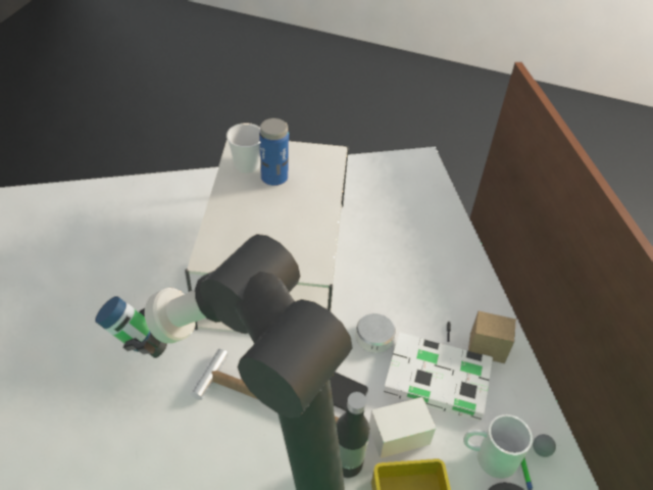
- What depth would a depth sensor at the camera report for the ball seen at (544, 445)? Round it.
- About 126 cm
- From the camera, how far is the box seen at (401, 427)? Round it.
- About 124 cm
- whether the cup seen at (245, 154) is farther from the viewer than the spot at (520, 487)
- Yes
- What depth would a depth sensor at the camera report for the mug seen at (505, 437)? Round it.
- About 129 cm
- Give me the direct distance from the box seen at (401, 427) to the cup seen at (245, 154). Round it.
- About 65 cm
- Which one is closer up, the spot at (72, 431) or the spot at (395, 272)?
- The spot at (72, 431)
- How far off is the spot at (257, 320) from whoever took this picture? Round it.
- About 78 cm
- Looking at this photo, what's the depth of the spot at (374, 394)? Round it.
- About 136 cm
